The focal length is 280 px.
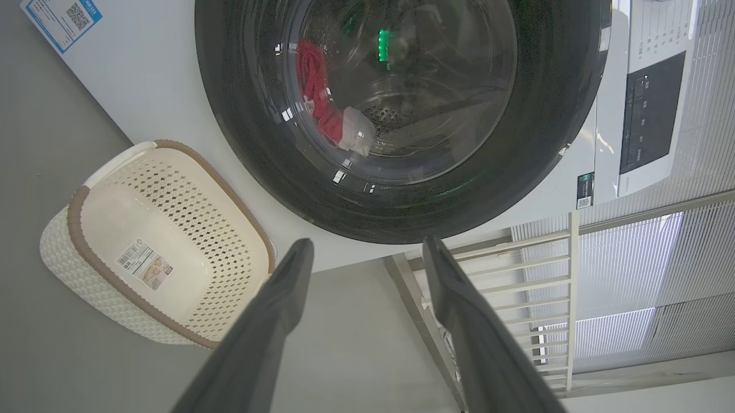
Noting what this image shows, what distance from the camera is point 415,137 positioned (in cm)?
45.3

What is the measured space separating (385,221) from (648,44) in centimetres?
40.3

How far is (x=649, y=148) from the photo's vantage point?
1.278ft

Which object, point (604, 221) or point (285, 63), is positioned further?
point (604, 221)

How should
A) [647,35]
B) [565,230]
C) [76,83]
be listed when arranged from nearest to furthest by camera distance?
[647,35] → [76,83] → [565,230]

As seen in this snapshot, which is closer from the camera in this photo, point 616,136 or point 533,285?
point 616,136

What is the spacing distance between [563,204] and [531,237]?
121.6cm

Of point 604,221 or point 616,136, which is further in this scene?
point 604,221

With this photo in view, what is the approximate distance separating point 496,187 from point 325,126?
0.911 feet

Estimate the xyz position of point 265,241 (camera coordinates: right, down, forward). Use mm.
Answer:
(-192, 80, 525)

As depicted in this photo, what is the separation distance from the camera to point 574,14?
0.27 meters

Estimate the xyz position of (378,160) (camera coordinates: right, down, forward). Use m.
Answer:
(0.019, -0.065, 0.468)

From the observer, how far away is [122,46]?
365mm

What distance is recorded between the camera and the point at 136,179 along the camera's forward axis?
42.6cm

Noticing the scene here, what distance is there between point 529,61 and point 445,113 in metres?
0.13

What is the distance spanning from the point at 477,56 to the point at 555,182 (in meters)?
0.22

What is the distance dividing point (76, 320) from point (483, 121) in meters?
0.60

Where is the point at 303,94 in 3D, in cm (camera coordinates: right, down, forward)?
(-9.7, -16.0, 42.0)

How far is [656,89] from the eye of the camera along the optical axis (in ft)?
1.12

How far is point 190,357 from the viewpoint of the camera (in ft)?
1.53

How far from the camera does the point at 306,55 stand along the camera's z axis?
0.41 m

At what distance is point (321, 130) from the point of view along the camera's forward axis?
447mm

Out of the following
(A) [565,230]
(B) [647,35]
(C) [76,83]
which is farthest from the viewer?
(A) [565,230]
